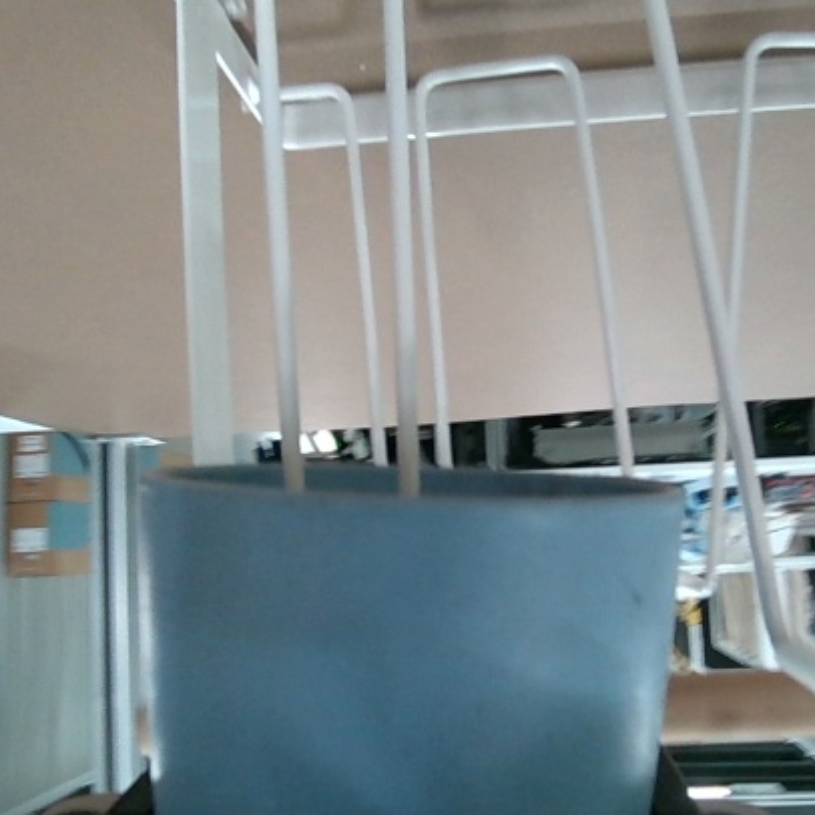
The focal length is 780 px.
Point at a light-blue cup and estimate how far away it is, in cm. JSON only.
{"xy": [410, 693], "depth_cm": 8.5}
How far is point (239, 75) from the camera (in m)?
0.209
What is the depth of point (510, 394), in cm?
71.2
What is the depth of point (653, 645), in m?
0.100
